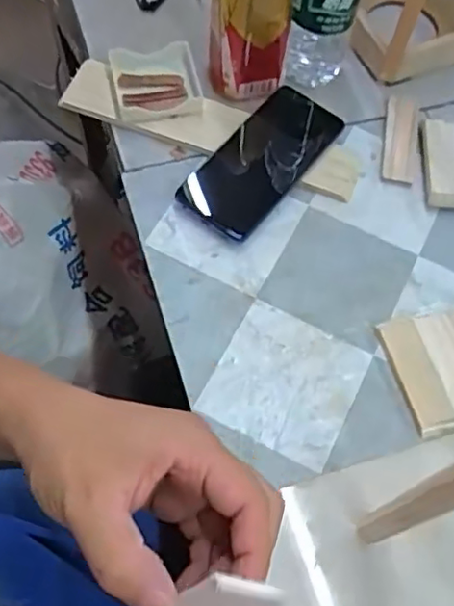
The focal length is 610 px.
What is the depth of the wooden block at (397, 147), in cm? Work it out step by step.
Edges: (403, 99), (397, 184)
Physical size ≈ 8.1 cm
Size in pixels = √((403 − 397)² + (184 − 99)²) = 85 px
Depth = focal length × physical size / size in pixels = 610 × 8.1 / 85 = 58.1 cm
